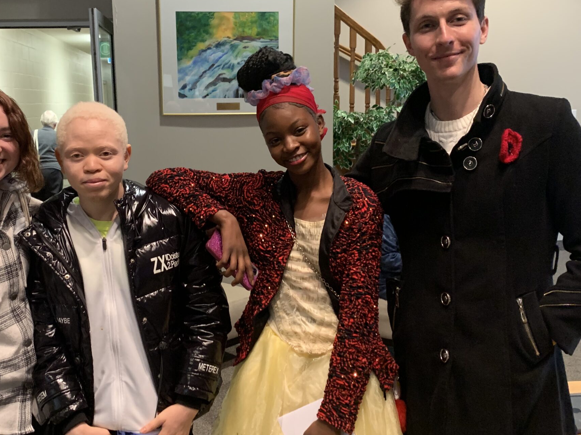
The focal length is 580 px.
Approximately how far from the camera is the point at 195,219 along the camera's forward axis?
1.28 m

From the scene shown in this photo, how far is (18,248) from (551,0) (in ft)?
18.4

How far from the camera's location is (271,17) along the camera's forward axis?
365cm

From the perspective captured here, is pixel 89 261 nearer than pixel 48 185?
Yes

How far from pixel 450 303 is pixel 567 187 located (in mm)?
322

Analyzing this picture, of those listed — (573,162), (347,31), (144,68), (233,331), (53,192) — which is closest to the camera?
(573,162)

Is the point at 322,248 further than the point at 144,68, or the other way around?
the point at 144,68

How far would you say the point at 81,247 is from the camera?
1.26 m

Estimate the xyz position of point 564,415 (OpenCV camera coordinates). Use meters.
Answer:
(0.57, 0.42, 1.26)

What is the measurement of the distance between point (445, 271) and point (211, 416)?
1985 mm

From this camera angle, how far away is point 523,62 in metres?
5.65

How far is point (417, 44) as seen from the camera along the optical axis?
123 centimetres

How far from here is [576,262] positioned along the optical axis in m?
1.21

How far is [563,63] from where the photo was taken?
564cm

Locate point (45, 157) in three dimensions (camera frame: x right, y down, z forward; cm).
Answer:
(-218, -54, 506)

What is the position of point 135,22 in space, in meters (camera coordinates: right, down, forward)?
(-0.97, -1.22, 3.57)

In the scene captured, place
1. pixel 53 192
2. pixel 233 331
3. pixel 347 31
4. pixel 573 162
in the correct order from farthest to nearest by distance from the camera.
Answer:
pixel 347 31
pixel 53 192
pixel 233 331
pixel 573 162

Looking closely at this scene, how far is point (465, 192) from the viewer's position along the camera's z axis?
1216 millimetres

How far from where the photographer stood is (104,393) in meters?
1.27

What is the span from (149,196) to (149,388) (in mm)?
433

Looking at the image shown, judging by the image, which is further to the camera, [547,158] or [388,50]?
[388,50]

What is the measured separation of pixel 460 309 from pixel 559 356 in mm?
247

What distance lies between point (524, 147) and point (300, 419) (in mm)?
703
